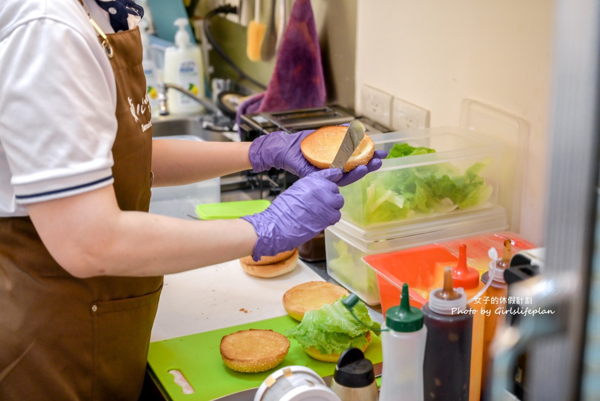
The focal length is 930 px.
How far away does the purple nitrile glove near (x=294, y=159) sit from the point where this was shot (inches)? 53.4 inches.
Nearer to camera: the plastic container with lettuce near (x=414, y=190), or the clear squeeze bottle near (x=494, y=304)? The clear squeeze bottle.
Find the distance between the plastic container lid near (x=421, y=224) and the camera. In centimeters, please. 143.0 centimeters.
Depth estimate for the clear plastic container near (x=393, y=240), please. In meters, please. 1.417 meters.
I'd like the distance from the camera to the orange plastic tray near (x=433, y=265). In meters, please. 1.362 meters.
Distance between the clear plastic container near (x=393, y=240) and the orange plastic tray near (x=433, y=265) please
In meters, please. 0.083 meters.
